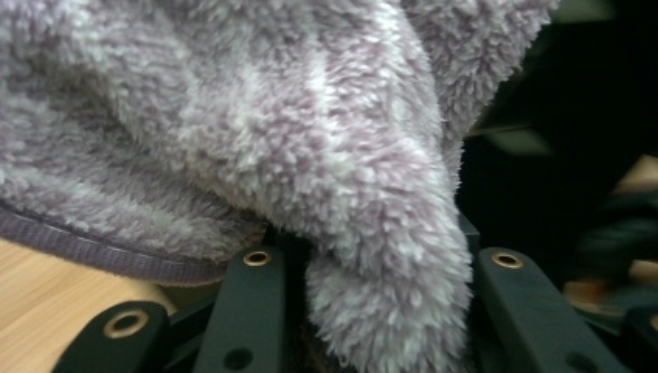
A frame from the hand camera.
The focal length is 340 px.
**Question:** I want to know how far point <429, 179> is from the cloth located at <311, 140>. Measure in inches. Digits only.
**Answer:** 0.9

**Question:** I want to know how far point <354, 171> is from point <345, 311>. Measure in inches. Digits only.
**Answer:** 1.1

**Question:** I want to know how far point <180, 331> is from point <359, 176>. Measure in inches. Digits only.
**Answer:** 1.8

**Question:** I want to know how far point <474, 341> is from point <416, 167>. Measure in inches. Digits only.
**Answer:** 1.4

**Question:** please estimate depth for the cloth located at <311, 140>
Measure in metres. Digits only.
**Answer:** 0.062

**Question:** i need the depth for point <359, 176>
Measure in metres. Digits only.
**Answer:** 0.061

